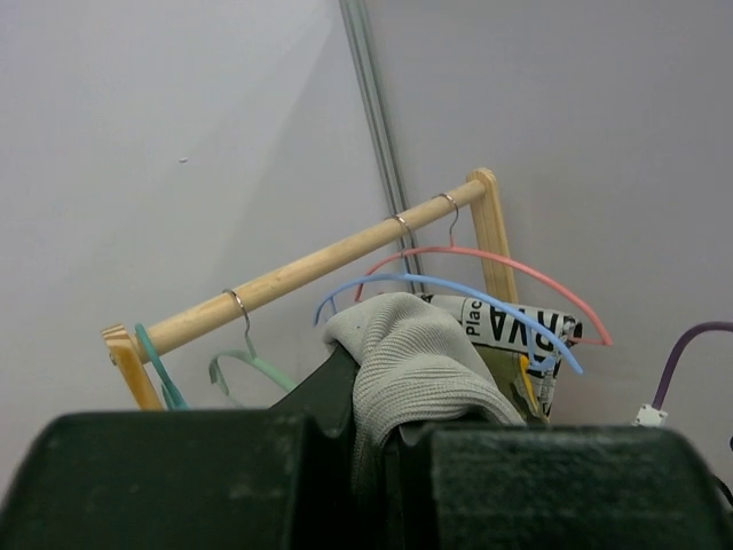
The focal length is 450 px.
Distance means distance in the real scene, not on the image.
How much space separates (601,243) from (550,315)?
15.6 cm

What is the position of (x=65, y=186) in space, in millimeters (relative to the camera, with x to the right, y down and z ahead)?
(-389, -113, 561)

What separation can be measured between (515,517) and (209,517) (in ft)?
0.068

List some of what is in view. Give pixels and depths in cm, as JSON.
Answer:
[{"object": "grey trousers", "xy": [418, 364], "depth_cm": 9.5}]

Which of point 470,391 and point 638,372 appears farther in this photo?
point 638,372

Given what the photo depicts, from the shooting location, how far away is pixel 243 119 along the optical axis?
0.706 metres

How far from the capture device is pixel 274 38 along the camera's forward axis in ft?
2.388

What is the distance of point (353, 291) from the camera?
34.59 inches

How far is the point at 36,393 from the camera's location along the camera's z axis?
0.559m

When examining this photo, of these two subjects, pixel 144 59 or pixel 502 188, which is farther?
pixel 502 188

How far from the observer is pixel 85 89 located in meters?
0.565

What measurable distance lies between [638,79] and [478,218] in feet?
0.875

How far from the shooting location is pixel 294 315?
31.59 inches

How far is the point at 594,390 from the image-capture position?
0.763 metres

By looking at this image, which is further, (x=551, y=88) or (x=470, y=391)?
(x=551, y=88)

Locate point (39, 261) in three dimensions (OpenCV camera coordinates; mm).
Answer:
(-414, -17, 550)

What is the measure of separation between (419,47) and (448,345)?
0.758m

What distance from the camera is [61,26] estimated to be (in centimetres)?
54.3
